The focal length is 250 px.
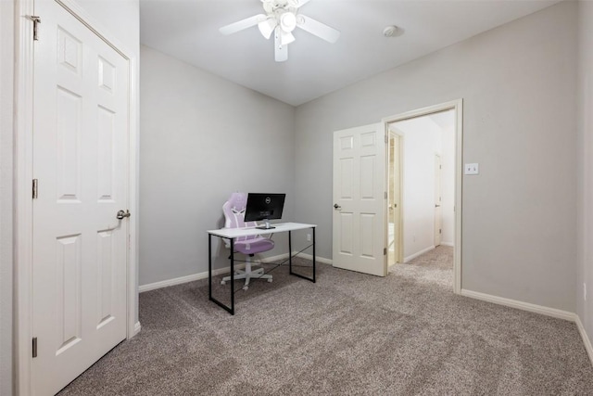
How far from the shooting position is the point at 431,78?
9.63 ft

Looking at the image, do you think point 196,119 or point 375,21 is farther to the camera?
point 196,119

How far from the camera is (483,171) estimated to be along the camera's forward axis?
2.58 metres

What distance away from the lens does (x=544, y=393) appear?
1341 millimetres

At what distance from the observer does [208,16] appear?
7.63 ft

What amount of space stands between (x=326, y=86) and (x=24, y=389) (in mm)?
4119

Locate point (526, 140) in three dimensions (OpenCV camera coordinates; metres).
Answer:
(2.19, -0.55, 2.34)

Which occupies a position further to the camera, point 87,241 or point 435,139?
point 435,139

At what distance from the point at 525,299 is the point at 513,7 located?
8.85ft

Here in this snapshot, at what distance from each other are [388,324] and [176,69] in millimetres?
3629

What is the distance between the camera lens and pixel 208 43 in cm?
274

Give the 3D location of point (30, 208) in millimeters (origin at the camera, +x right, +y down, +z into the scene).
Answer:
(-1285, 49, 1188)

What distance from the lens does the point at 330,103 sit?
13.2ft

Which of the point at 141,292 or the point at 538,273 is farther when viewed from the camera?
the point at 141,292

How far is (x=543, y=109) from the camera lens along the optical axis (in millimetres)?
2260

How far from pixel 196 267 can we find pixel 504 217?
357cm

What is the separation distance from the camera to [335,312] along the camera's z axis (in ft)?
7.54

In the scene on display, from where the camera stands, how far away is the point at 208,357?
1.64 meters

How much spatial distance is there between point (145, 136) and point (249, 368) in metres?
2.61

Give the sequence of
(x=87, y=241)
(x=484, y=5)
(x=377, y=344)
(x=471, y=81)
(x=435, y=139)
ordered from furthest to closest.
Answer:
(x=435, y=139), (x=471, y=81), (x=484, y=5), (x=377, y=344), (x=87, y=241)

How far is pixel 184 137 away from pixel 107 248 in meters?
1.86

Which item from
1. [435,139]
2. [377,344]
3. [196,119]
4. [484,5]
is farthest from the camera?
[435,139]

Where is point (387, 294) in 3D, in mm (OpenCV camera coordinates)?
(1023, 1080, 2762)
